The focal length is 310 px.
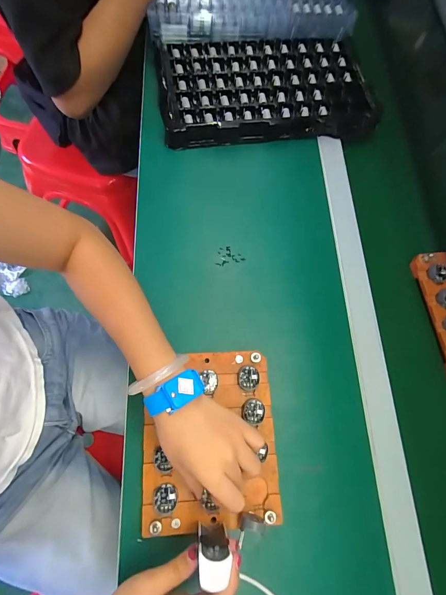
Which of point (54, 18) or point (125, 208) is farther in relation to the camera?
point (125, 208)

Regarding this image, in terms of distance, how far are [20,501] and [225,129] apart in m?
0.603

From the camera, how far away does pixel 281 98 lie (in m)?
0.522

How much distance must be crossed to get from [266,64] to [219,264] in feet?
1.227

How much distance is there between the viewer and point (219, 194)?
0.506 m

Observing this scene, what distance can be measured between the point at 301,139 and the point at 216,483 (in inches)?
20.36

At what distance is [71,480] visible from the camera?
1.385 ft

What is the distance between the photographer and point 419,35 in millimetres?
1368

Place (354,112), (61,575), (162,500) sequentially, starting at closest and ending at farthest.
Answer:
(162,500) → (61,575) → (354,112)

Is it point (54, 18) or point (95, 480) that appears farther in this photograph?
point (95, 480)

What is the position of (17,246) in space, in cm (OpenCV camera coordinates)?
(-17.6, -4.2, 26.1)

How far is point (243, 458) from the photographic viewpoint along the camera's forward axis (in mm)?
276

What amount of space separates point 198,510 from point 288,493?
4.19 inches

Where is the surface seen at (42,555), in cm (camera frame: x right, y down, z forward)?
(-22.5, 32.2, 36.3)

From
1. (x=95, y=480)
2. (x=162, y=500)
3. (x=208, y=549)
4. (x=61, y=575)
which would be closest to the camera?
(x=208, y=549)

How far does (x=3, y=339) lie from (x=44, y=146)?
42.67 inches

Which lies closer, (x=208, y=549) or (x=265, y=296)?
(x=208, y=549)

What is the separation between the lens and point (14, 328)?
15.99 inches

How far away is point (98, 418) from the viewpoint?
45.6cm

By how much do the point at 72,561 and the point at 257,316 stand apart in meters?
0.382

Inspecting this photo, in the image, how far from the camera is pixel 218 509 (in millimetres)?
320

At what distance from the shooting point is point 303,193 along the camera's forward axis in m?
0.519

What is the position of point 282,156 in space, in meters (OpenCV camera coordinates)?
(0.098, -0.233, 0.523)
